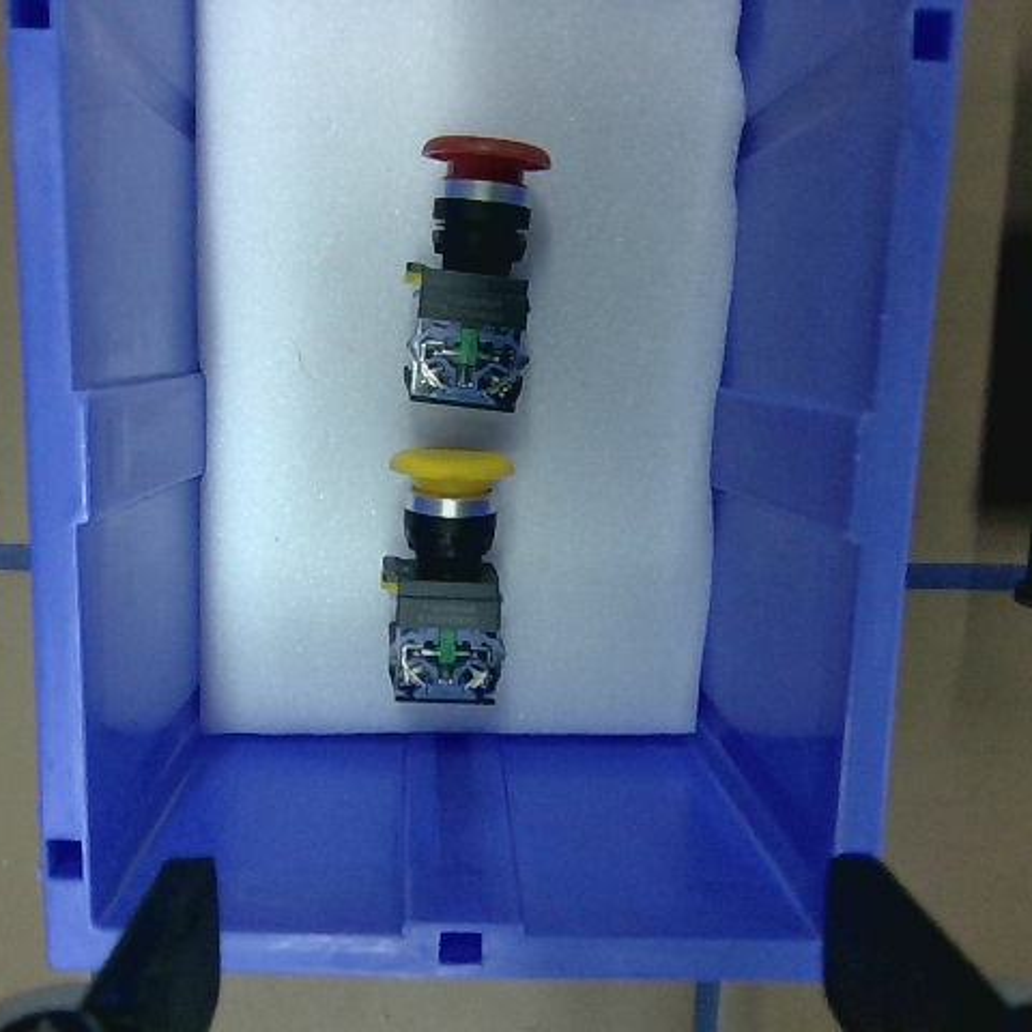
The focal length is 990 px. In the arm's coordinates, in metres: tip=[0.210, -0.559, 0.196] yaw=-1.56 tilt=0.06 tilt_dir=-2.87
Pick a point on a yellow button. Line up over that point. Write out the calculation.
Yellow button: at (448, 581)
Spot straight below the gripper: (485, 626)
Error right in the image ≈ -0.011 m
Error up in the image ≈ 0.013 m
Image right, in the arm's axes = (cos(yaw), sin(yaw)) = (cos(-1.56), sin(-1.56)) = (0.011, -1.000)
Image up, in the arm's axes = (-sin(yaw), cos(yaw)) = (1.000, 0.011)
Move = error right × image right + error up × image up = -0.011 × (0.011, -1.000) + 0.013 × (1.000, 0.011) = (0.013, 0.011) m
Target = tip + move = (0.210, -0.559) + (0.013, 0.011) = (0.223, -0.548) m
Distance to move = √(0.013² + 0.011²) = 0.017 m
Lined up to begin with (within 0.02 m)? 0.017 < 0.02, so yes
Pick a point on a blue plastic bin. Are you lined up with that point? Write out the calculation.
Blue plastic bin: at (115, 433)
Spot straight below the gripper: (485, 626)
Error right in the image ≈ -0.095 m
Error up in the image ≈ 0.064 m
Image right, in the arm's axes = (cos(yaw), sin(yaw)) = (cos(-1.56), sin(-1.56)) = (0.011, -1.000)
Image up, in the arm's axes = (-sin(yaw), cos(yaw)) = (1.000, 0.011)
Move = error right × image right + error up × image up = -0.095 × (0.011, -1.000) + 0.064 × (1.000, 0.011) = (0.063, 0.096) m
Target = tip + move = (0.210, -0.559) + (0.063, 0.096) = (0.273, -0.463) m
Distance to move = √(0.063² + 0.096²) = 0.115 m
Lined up (within 0.02 m)? 0.115 ≥ 0.02, so no
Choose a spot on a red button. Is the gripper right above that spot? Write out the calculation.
Red button: at (469, 271)
Spot straight below the gripper: (485, 626)
Error right in the image ≈ -0.004 m
Error up in the image ≈ 0.107 m
Image right, in the arm's axes = (cos(yaw), sin(yaw)) = (cos(-1.56), sin(-1.56)) = (0.011, -1.000)
Image up, in the arm's axes = (-sin(yaw), cos(yaw)) = (1.000, 0.011)
Move = error right × image right + error up × image up = -0.004 × (0.011, -1.000) + 0.107 × (1.000, 0.011) = (0.107, 0.005) m
Target = tip + move = (0.210, -0.559) + (0.107, 0.005) = (0.317, -0.554) m
Distance to move = √(0.107² + 0.005²) = 0.107 m
Lined up (within 0.02 m)? 0.107 ≥ 0.02, so no
